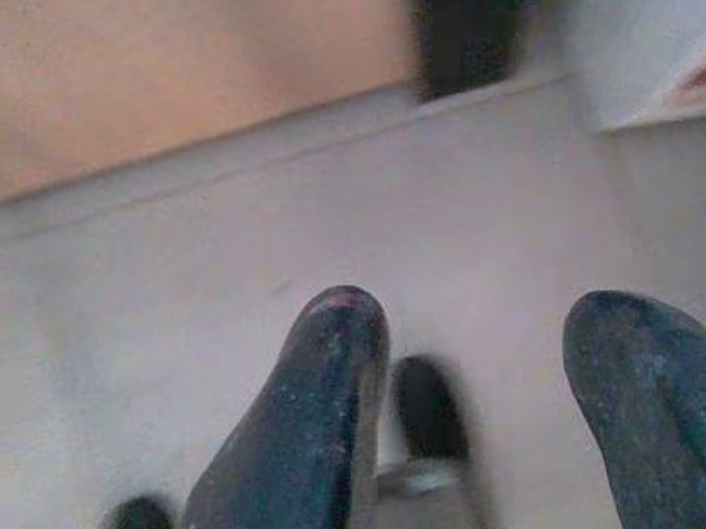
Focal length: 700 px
- distance camera the spot at (464, 406)
In cm, please.
- 62.9 centimetres.
- The spot at (325, 122) from the spot at (526, 112), distance in cm?
- 19.6 centimetres.
- Depth reading at the spot at (598, 153) in cm?
- 63.2 centimetres.
- dist the spot at (261, 447) to the spot at (292, 485) in cm?
- 0.6 centimetres.
